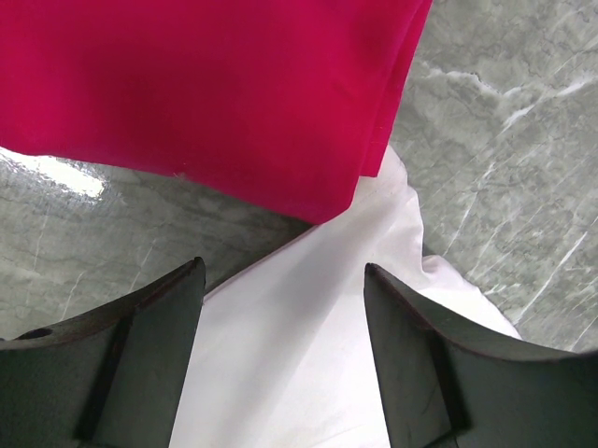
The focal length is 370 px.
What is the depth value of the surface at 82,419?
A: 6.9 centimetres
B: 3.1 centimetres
A: 6.9 centimetres

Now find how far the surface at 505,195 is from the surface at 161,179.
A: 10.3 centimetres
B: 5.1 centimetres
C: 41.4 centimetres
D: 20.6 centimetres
D: 20.6 centimetres

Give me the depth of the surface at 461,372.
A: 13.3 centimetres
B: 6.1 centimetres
B: 6.1 centimetres

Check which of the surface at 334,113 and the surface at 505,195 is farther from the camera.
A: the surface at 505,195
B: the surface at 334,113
A: the surface at 505,195

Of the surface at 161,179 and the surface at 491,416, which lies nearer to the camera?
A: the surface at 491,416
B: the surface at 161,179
A: the surface at 491,416

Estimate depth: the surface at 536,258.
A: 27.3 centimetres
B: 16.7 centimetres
A: 27.3 centimetres

